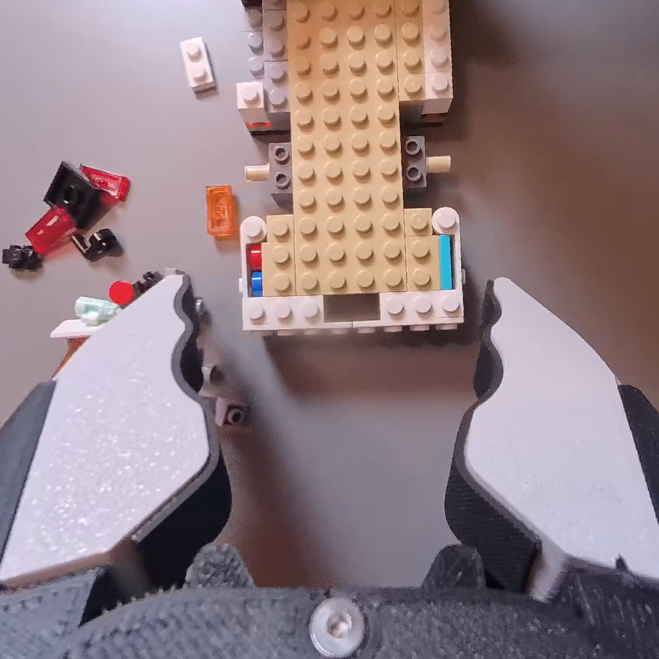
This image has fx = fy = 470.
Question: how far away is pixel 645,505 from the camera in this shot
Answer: Somewhere near 67mm.

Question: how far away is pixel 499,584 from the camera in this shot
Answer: Somewhere near 73mm.

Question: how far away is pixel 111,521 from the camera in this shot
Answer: Somewhere near 66mm.

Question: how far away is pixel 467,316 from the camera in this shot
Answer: Somewhere near 153mm.

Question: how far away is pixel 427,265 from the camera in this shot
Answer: Somewhere near 135mm.

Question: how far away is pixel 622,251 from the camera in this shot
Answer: Somewhere near 149mm.

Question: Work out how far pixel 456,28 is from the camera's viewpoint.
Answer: 152mm or so.

